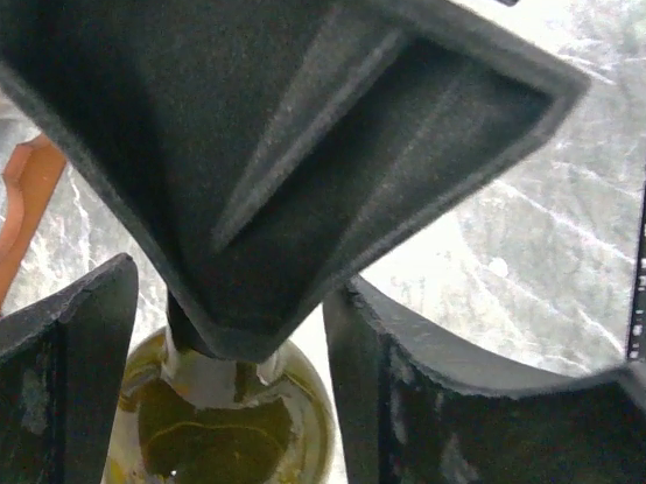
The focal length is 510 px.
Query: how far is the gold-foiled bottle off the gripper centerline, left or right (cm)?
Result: That's 0.1 cm left.
